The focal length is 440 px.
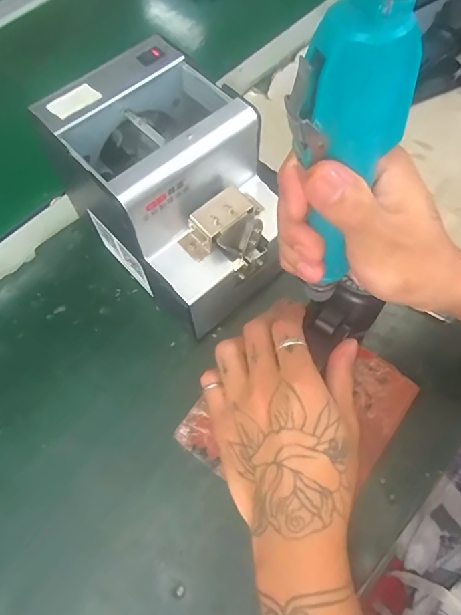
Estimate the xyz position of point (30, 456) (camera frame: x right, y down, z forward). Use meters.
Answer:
(-0.163, 0.121, 0.358)

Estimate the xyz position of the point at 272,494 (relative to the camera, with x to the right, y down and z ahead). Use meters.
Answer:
(0.026, 0.113, 0.265)

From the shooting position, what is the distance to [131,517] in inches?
13.17

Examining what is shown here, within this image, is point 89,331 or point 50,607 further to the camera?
point 89,331

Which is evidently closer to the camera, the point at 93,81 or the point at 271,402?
the point at 271,402

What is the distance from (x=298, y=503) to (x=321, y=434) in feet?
0.138

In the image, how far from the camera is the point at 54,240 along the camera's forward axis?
0.437 m

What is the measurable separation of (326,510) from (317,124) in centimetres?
20.9

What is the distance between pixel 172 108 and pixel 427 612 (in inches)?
20.72

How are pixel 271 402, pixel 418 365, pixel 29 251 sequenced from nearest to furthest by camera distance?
pixel 271 402 < pixel 418 365 < pixel 29 251

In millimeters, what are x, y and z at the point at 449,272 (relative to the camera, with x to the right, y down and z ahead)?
(126, -20, 252)

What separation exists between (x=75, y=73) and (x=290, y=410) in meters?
0.935

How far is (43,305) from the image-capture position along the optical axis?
416 mm

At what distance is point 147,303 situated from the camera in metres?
0.412

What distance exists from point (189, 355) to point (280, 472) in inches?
6.15

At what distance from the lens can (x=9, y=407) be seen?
1.240ft

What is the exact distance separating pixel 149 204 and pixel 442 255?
0.619ft

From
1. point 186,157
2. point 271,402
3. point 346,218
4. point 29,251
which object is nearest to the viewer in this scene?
point 346,218

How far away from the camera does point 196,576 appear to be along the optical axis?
32.1 cm

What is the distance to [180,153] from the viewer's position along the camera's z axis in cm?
30.7

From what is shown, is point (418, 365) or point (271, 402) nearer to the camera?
point (271, 402)

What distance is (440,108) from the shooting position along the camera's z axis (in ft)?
1.693

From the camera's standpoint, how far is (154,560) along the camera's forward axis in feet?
1.061
